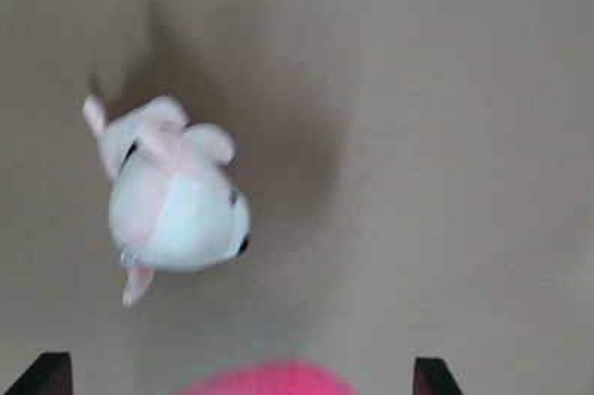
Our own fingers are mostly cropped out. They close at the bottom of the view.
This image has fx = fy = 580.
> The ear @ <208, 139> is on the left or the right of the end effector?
left
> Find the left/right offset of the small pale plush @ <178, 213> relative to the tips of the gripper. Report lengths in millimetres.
left 68 mm
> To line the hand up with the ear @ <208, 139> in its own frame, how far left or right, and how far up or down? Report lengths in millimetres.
left 56 mm / up 62 mm
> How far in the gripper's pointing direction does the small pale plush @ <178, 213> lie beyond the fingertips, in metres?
approx. 0.282 m
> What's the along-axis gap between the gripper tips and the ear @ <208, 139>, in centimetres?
approx. 37.4 cm
